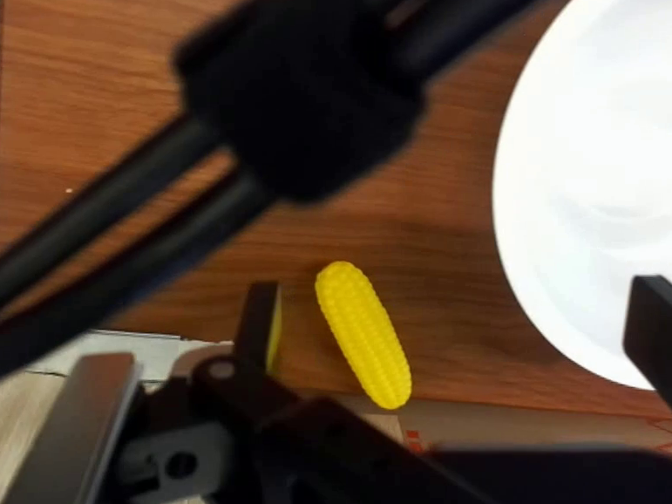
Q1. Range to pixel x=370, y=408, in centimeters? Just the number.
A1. 35.8

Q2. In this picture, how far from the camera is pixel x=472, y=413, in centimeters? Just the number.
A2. 36.9

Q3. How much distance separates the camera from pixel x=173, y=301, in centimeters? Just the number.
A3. 32.7

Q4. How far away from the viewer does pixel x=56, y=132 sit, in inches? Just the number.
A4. 11.6

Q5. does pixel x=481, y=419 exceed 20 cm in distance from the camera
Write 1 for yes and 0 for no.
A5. 1

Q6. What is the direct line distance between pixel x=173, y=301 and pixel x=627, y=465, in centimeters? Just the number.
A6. 26.7

